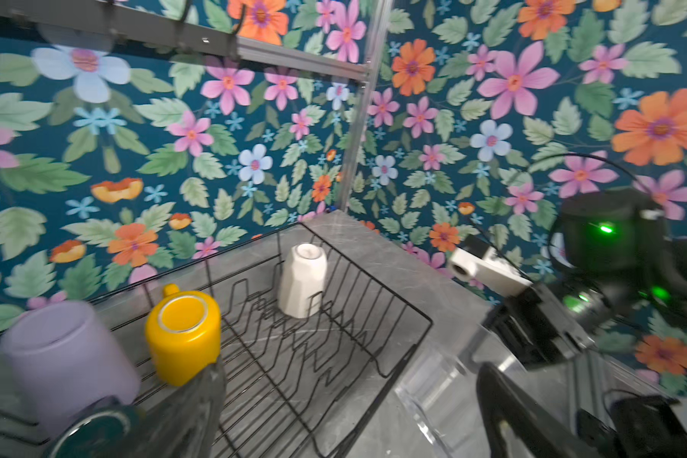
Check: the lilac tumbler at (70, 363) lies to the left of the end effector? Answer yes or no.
yes
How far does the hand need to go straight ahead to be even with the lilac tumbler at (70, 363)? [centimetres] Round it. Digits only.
11
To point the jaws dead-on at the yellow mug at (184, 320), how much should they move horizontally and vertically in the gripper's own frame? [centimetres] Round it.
20 left and 14 down
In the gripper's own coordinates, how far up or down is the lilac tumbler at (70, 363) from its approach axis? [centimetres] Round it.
13 down
